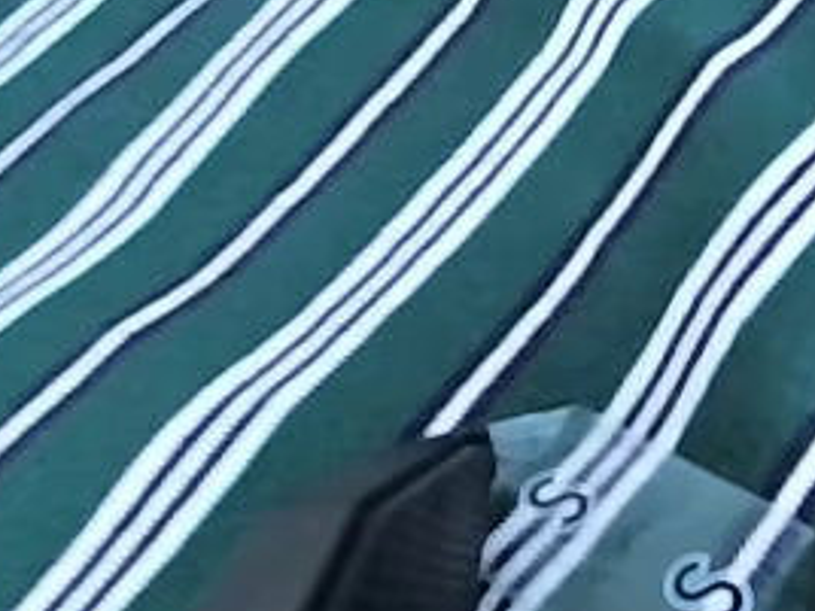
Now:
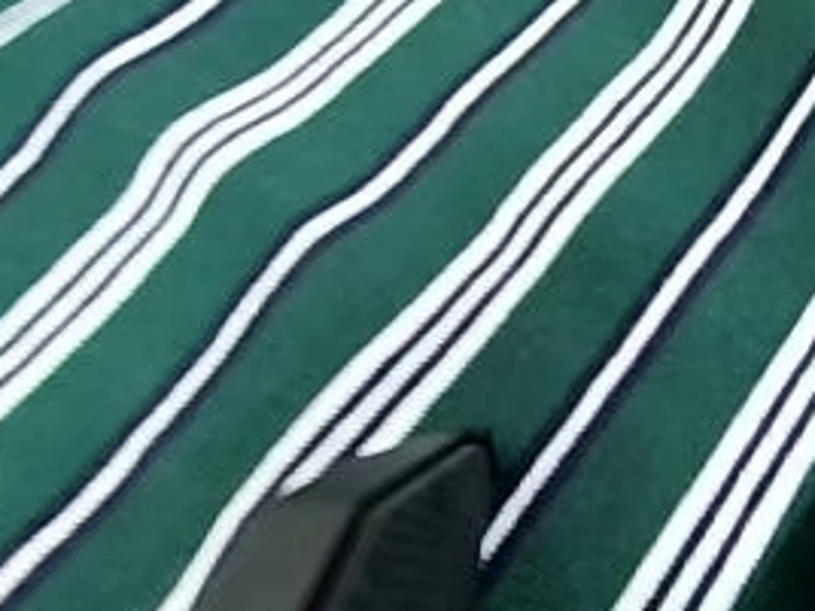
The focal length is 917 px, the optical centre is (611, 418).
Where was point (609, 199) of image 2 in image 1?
out of view
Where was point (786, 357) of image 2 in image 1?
out of view
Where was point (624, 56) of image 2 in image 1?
out of view
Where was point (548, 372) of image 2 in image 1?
out of view
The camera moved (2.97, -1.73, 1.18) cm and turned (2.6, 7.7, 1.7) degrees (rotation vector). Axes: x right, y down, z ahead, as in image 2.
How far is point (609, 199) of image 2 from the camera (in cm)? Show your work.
Same point in image 1: out of view, so can't triangulate
Depth by eye: about 11.6 cm
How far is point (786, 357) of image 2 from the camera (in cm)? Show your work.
Same point in image 1: out of view, so can't triangulate
Depth by eye: about 10.8 cm
